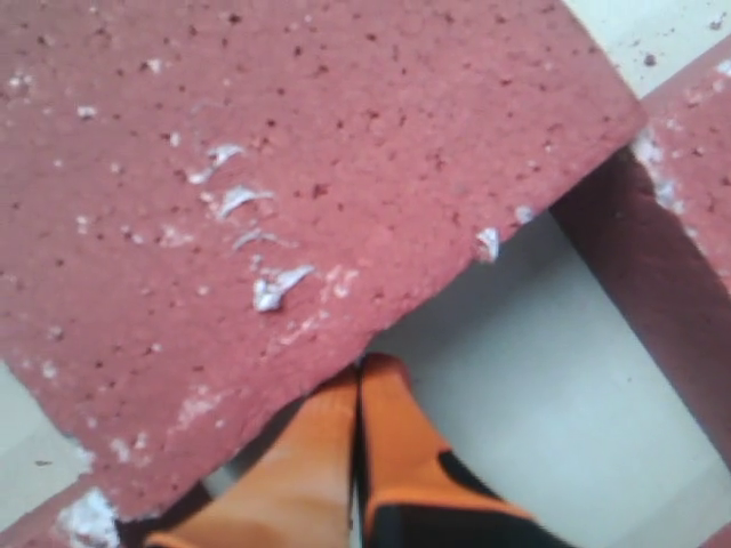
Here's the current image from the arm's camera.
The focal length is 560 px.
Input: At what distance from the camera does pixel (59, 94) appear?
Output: ~102 mm.
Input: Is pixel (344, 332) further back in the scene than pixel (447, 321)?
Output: No.
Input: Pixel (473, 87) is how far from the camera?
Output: ~105 mm.
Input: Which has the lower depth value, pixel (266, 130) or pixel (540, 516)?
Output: Pixel (266, 130).
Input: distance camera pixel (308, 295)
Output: ~101 mm.
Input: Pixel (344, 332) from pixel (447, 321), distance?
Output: ~63 mm.
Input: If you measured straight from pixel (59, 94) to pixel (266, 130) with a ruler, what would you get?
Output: ~37 mm.
